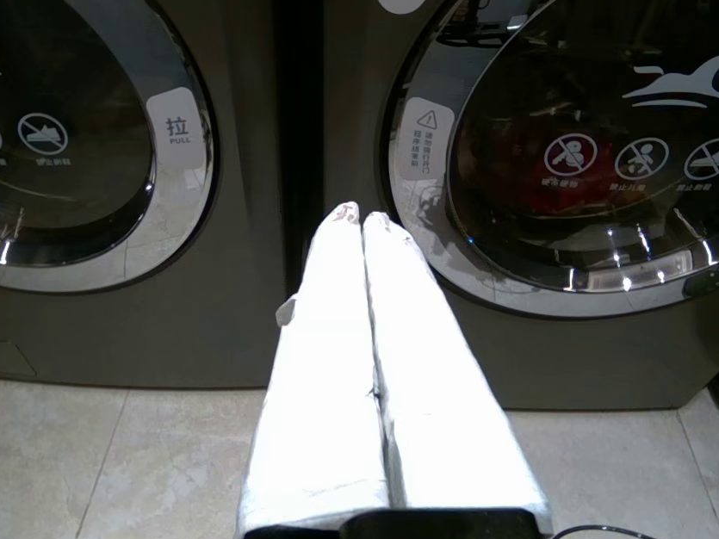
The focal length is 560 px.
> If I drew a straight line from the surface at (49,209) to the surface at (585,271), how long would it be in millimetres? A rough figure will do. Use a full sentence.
The actual distance between the surface at (49,209) and the surface at (585,271) is close to 708 mm.
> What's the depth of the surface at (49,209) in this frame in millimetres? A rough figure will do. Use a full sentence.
The surface at (49,209) is at a depth of 698 mm.
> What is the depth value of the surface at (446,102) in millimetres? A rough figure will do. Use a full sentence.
Relative to the camera, the surface at (446,102) sits at a depth of 578 mm.
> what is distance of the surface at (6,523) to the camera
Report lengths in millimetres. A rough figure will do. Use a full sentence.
Along the camera's viewing axis, the surface at (6,523) is 861 mm out.
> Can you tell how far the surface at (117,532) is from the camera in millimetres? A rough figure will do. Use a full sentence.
The estimated depth of the surface at (117,532) from the camera is 863 mm.
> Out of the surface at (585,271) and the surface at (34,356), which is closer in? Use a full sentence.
For the surface at (585,271) versus the surface at (34,356), closer to the camera is the surface at (585,271).
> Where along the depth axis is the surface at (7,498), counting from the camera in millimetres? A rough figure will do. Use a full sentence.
From the lens, the surface at (7,498) is about 885 mm away.
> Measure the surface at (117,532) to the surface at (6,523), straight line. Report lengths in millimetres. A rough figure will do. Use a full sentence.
A straight line from the surface at (117,532) to the surface at (6,523) would be 188 mm long.
